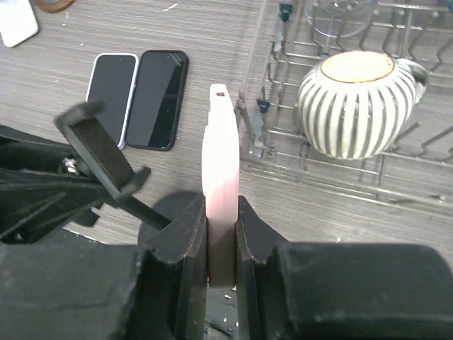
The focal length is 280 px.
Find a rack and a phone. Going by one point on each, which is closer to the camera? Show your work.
Rack: pixel (409, 177), depth ≈ 32.9 cm
Phone: pixel (163, 72), depth ≈ 40.1 cm
Depths: 32.9 < 40.1
Closer to the camera: rack
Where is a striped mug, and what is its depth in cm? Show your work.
Location: (359, 95)
Edge pixels: (298, 92), (408, 117)
Apparent size = √((408 - 298)² + (117 - 92)²) = 113 px
Actual size ≈ 9.5 cm
Depth = focal length × actual size / apparent size = 280 × 9.5 / 113 = 23.5 cm
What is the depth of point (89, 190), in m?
0.201
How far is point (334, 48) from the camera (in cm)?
34.1
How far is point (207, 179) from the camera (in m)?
0.104
